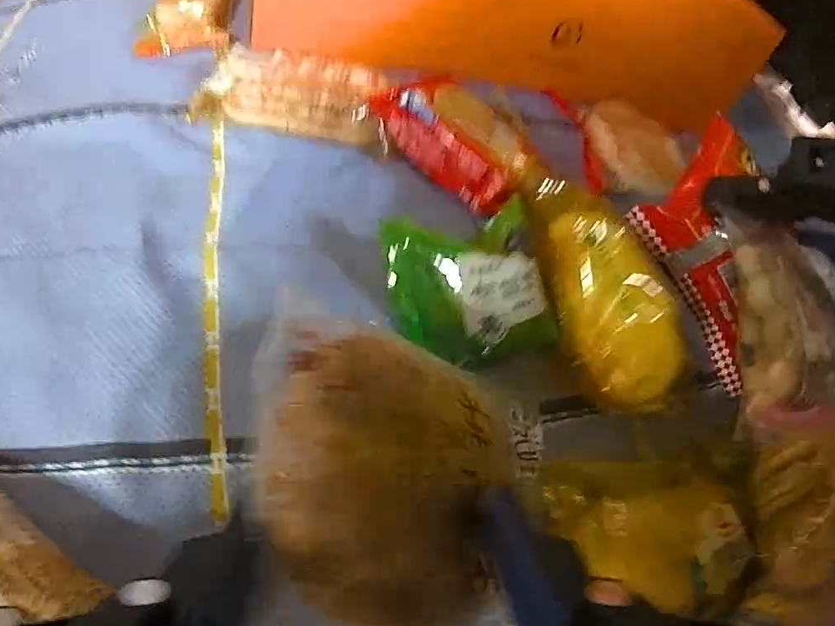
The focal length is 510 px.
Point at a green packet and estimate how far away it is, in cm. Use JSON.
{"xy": [468, 303], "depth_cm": 16.6}
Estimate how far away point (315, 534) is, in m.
0.103
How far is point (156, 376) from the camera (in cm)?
15.3
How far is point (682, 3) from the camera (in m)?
0.214
